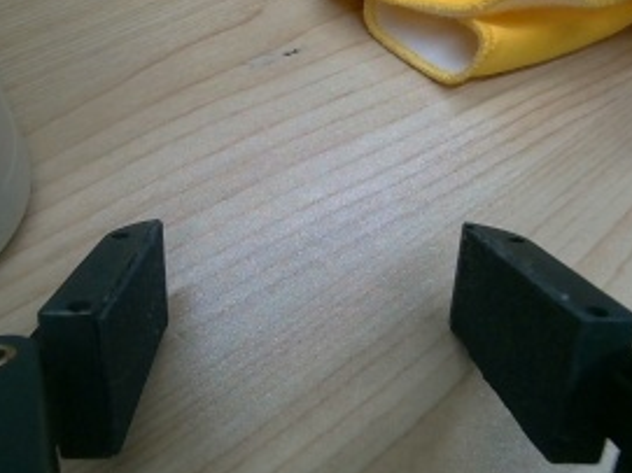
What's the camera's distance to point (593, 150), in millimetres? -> Estimated at 138 millimetres.
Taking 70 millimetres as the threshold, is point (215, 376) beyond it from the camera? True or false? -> true
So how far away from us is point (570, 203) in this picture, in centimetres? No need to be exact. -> 13 centimetres from the camera.
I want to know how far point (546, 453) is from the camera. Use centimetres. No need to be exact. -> Looks like 7 centimetres.
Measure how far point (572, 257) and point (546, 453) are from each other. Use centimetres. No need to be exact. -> Somewhere around 6 centimetres.
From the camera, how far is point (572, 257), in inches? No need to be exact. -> It's 5 inches away.
